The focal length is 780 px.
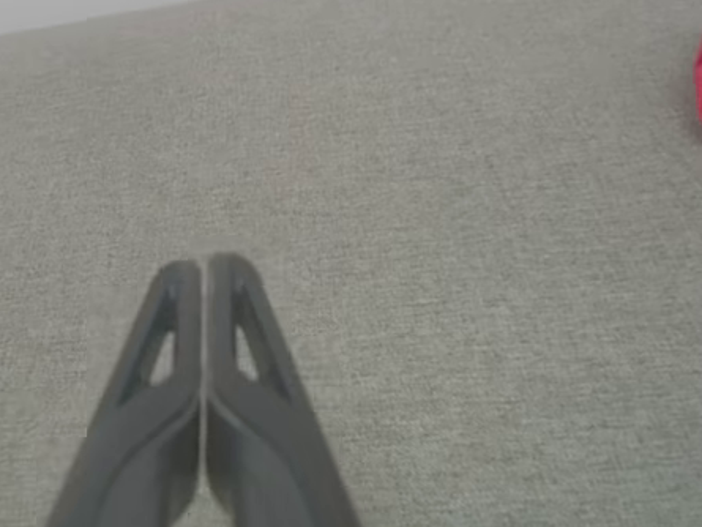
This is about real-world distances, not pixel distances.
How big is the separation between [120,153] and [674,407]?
20.7cm

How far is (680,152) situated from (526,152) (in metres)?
0.049

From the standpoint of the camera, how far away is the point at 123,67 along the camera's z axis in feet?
1.191

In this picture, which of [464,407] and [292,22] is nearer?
[464,407]

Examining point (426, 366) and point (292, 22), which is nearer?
point (426, 366)

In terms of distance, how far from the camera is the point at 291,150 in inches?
11.78

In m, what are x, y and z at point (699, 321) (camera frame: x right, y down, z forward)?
(0.092, 0.014, 0.239)

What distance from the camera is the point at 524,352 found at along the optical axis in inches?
9.20

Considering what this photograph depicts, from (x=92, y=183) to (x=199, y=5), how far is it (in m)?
0.174

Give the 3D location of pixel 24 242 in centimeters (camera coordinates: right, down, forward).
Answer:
(-11.9, -0.6, 27.3)

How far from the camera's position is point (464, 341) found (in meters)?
0.236

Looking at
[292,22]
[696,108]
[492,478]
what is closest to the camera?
[492,478]

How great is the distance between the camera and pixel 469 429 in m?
0.218

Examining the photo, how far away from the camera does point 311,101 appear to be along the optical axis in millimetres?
321

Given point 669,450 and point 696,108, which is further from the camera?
point 696,108

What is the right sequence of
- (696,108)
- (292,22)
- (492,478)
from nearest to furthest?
(492,478), (696,108), (292,22)

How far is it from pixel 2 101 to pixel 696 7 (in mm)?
316

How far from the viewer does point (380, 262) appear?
0.842 ft

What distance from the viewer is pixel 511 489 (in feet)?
0.684

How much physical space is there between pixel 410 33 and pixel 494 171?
109 mm

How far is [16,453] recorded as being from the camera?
21.7cm

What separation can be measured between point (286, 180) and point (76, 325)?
0.092 m

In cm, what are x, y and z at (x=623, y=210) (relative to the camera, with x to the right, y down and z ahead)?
(8.4, -1.8, 26.8)
